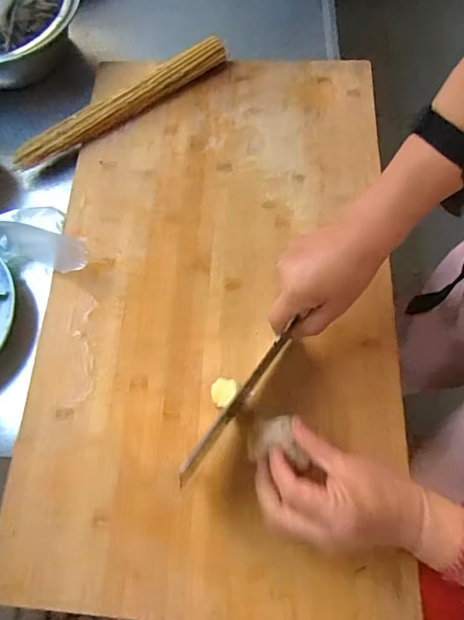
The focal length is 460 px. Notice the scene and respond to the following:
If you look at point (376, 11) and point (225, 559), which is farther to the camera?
point (376, 11)

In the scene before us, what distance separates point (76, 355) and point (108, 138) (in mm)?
291

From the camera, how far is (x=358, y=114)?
577 millimetres

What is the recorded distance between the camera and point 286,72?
0.611 metres

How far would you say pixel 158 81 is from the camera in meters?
0.576

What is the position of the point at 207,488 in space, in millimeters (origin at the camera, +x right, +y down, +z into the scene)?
(-25, 168, 454)

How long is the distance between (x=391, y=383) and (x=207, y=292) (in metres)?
0.214

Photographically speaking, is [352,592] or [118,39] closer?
[352,592]

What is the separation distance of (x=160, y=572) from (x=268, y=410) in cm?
17.6

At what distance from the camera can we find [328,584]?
1.419ft

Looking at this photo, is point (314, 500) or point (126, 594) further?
point (126, 594)

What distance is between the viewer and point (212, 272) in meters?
0.524

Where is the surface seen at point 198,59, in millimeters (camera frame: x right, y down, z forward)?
(-45, -337, 582)

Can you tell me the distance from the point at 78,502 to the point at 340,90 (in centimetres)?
57.6

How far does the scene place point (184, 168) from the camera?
22.31 inches

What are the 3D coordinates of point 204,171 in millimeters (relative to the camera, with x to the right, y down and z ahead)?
(-36, -177, 565)

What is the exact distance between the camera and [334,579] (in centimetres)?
43.5

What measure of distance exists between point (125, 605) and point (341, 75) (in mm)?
647

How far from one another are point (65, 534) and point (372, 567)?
0.919 ft

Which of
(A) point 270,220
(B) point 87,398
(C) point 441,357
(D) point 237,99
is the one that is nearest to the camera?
(B) point 87,398

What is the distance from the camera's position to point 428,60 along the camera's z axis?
1.868 m

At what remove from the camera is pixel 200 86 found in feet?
1.959

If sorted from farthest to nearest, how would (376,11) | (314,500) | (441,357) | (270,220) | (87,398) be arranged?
1. (376,11)
2. (441,357)
3. (270,220)
4. (87,398)
5. (314,500)
